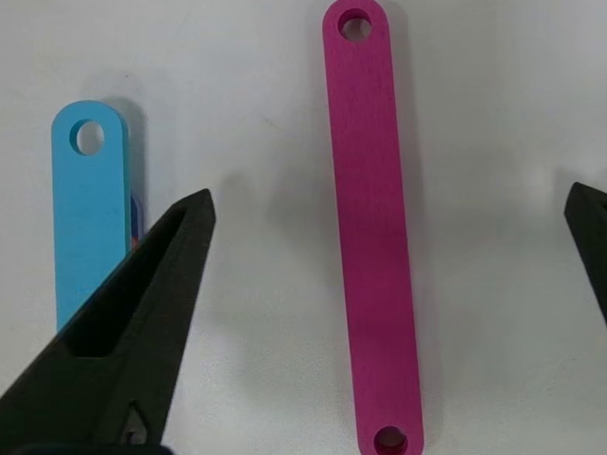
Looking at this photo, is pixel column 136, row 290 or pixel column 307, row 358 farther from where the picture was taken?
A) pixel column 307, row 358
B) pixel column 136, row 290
A) pixel column 307, row 358

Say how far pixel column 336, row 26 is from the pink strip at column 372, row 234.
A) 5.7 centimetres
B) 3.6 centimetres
A) 5.7 centimetres

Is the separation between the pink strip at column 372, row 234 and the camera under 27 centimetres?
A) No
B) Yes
B) Yes

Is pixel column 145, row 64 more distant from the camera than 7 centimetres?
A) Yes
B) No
A) Yes

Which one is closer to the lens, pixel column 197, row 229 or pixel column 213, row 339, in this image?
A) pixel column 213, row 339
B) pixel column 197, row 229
B) pixel column 197, row 229

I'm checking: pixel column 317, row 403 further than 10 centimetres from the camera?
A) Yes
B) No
A) Yes

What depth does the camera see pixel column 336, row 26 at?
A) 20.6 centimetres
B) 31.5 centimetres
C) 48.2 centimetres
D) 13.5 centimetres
D) 13.5 centimetres

